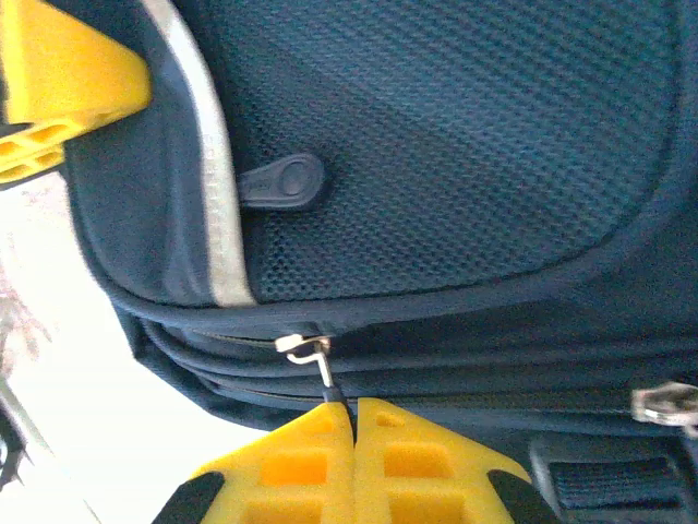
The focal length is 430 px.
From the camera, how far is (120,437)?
28.3 cm

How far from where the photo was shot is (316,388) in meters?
0.12

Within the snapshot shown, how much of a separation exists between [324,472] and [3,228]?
37.7cm

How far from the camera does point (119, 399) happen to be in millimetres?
278

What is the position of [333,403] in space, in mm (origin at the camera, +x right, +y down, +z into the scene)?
(-4, 30, 90)

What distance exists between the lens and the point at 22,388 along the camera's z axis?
34.3 centimetres

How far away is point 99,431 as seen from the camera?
29.4cm

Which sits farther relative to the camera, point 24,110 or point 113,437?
point 113,437

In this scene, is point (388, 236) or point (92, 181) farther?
point (92, 181)

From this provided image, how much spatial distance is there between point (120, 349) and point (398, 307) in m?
0.25

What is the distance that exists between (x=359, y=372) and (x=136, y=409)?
0.22 meters

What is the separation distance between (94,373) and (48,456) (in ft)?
0.36

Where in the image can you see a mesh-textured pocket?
(458, 143)

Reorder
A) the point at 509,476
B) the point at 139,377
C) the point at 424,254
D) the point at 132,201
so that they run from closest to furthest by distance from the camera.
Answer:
the point at 509,476 → the point at 424,254 → the point at 132,201 → the point at 139,377

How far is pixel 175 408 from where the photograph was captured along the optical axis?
0.826 ft

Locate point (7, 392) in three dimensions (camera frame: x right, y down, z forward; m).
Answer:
(-0.291, 0.111, 0.357)

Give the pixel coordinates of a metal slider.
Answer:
(307, 347)

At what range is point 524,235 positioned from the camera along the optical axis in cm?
8.1

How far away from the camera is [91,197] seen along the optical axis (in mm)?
121
